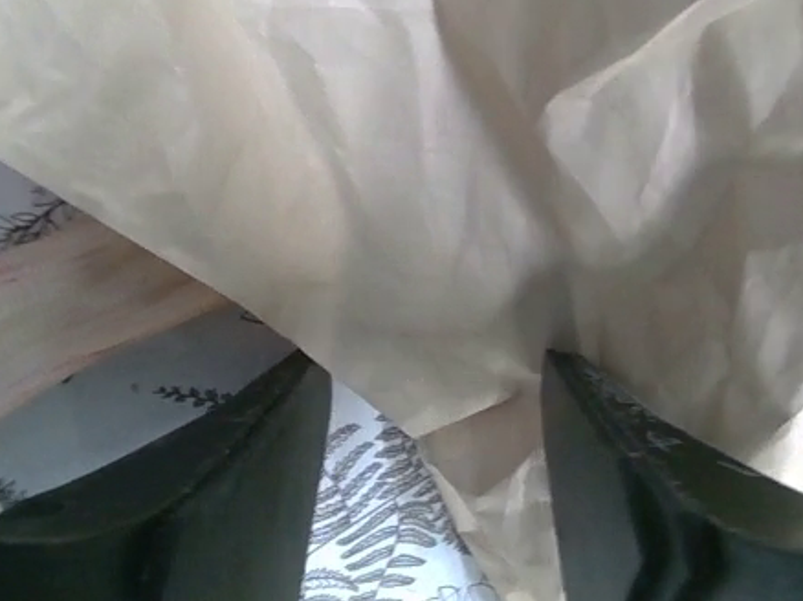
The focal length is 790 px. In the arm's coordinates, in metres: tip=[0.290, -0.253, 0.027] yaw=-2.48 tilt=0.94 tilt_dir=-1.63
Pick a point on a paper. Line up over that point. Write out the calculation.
Paper: at (451, 72)
Where the gripper would land: (430, 371)
Offset right in the picture ≈ -0.008 m (measured parallel to the ground, though from here the point appears right of the landing spot)
Offset up in the picture ≈ 0.055 m
Picture right, in the arm's axes = (cos(yaw), sin(yaw)) = (cos(-2.48), sin(-2.48)) = (-0.789, -0.614)
Picture up, in the arm's axes = (-sin(yaw), cos(yaw)) = (0.614, -0.789)
Move = offset right × picture right + offset up × picture up = -0.008 × (-0.789, -0.614) + 0.055 × (0.614, -0.789) = (0.040, -0.038) m
Target = tip + move = (0.290, -0.253) + (0.040, -0.038) = (0.330, -0.291) m
Length of the move = √(0.040² + (-0.038)²) = 0.055 m
Lined up already (within 0.02 m)? 0.055 ≥ 0.02, so no
